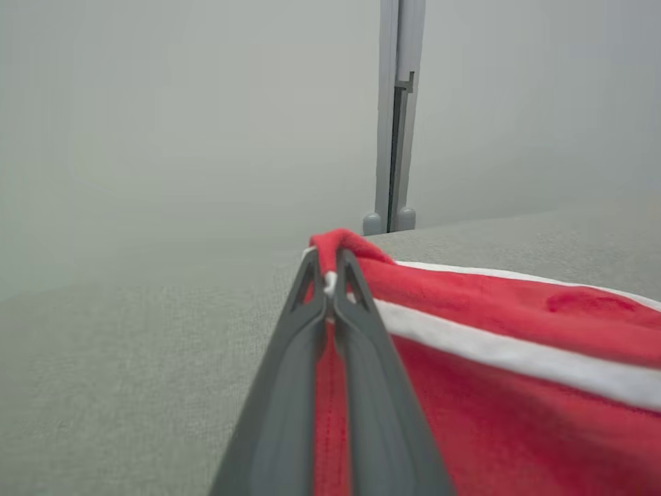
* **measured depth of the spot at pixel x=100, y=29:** 44cm.
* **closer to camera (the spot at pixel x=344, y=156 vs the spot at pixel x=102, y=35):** The spot at pixel x=102, y=35.
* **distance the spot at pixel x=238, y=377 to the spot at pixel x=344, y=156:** 47cm.
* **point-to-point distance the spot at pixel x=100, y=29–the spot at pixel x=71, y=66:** 7cm.
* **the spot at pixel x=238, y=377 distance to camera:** 23cm.
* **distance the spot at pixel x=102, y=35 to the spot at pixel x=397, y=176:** 52cm.
